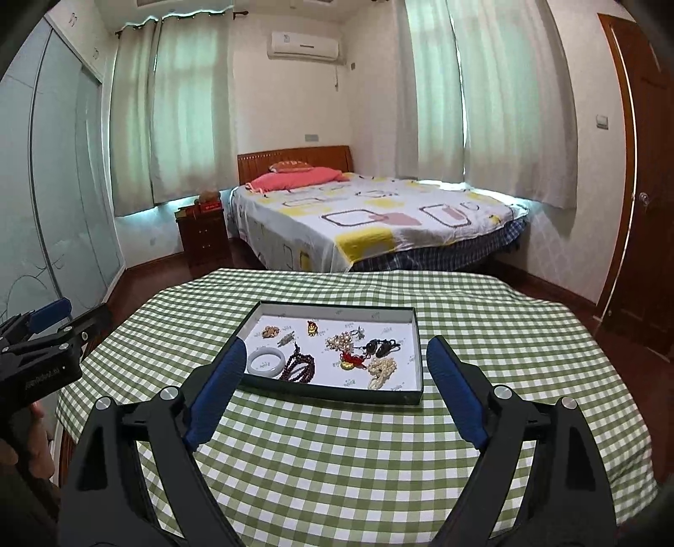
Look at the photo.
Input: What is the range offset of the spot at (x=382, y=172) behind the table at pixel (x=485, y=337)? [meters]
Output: 2.16m
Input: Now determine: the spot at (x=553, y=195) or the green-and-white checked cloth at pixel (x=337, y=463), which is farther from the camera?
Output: the spot at (x=553, y=195)
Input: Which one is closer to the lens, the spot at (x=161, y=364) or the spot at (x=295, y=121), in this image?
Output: the spot at (x=161, y=364)
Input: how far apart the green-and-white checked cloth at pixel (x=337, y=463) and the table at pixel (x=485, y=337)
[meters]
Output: 0.36m
